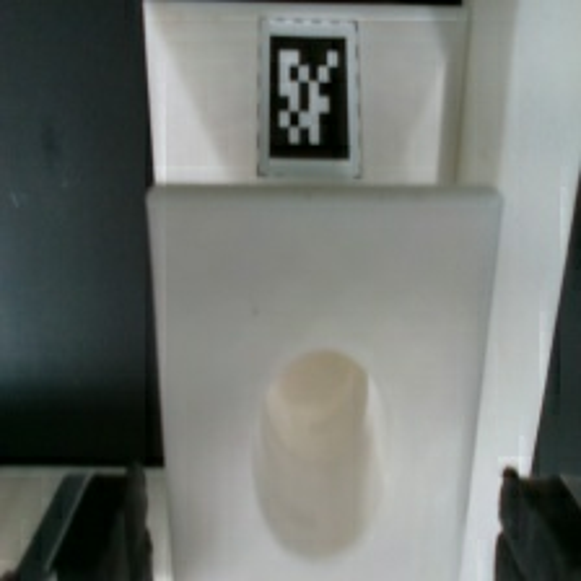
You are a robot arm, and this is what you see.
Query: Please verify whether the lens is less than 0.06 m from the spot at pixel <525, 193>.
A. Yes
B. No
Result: B
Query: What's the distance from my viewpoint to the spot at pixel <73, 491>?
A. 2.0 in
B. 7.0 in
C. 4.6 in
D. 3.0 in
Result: D
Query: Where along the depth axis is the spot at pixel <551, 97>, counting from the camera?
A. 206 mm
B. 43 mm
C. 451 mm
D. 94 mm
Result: D
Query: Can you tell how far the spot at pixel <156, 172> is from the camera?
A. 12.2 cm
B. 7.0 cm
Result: A
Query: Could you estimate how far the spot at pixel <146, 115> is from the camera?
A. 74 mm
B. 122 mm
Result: B
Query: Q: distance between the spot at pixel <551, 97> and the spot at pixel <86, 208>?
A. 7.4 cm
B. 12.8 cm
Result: B
